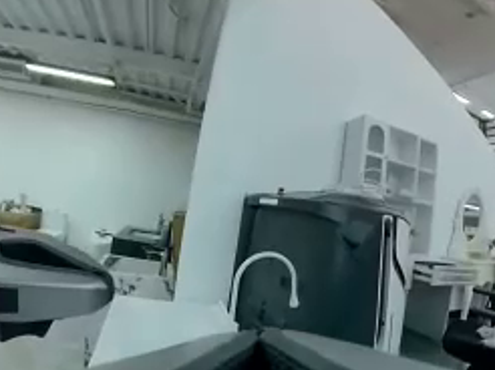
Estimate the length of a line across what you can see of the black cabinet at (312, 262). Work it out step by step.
True span ≈ 80.1 cm
Edge pixels: (236, 250), (411, 279)
Span in the image = √((411 - 236)² + (279 - 250)²) = 177 px
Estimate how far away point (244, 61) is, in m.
1.56
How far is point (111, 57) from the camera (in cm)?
310.8
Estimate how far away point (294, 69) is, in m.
2.32
